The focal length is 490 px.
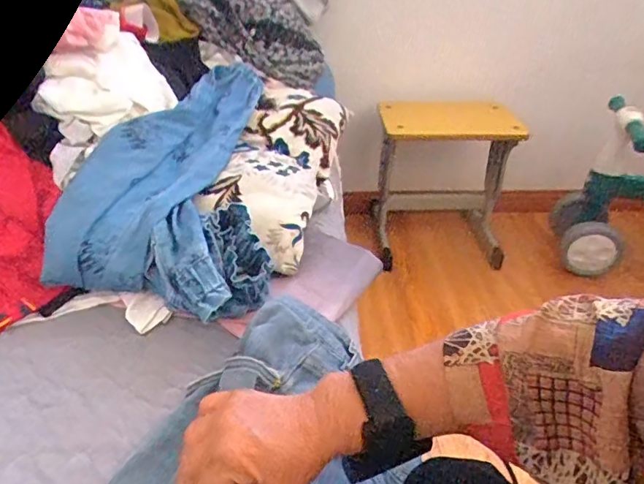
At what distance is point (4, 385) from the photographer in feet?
1.662

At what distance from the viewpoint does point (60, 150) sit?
25.23 inches

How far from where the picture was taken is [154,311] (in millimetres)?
580

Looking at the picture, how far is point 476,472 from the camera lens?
0.421 metres

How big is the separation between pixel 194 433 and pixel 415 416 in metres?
0.161

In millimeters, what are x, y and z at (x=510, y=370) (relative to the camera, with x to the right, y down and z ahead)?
(119, 81, 311)

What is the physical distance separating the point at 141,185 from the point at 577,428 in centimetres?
54.6

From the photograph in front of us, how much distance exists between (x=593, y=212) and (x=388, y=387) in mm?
1237

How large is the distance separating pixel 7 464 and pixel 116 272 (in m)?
0.214

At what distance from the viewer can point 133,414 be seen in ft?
1.561

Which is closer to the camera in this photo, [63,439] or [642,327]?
[642,327]

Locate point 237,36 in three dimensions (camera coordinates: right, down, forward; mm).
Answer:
(-164, -399, 960)

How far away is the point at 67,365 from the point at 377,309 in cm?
79.6

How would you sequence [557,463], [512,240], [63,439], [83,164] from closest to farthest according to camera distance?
[557,463]
[63,439]
[83,164]
[512,240]

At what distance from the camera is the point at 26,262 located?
1.953ft

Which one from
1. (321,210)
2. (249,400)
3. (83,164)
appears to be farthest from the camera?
(321,210)

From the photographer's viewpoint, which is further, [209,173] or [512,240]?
[512,240]

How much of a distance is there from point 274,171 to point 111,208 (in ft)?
0.751

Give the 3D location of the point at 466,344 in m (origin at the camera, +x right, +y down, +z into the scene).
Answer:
(0.099, 0.070, 0.338)

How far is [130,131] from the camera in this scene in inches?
26.39

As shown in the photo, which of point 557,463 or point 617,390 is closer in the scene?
point 617,390

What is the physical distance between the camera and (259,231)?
2.107ft

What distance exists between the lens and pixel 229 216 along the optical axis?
0.583 meters
